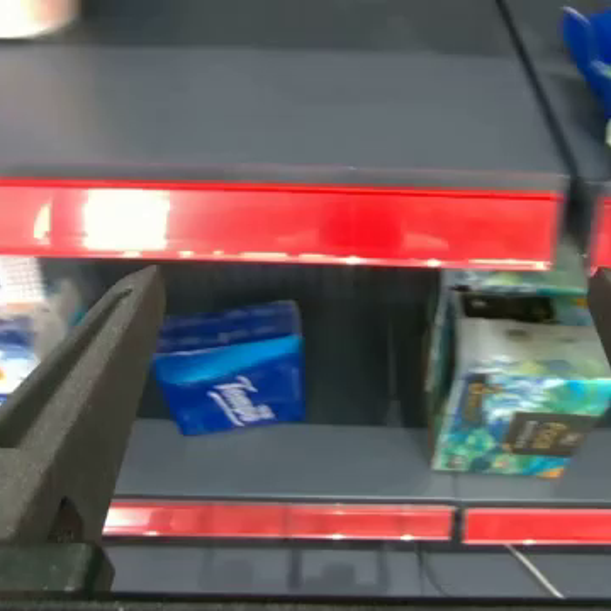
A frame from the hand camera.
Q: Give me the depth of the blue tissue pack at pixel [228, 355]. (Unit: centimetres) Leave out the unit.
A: 54.8
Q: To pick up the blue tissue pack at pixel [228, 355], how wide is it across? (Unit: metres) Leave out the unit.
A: 0.145
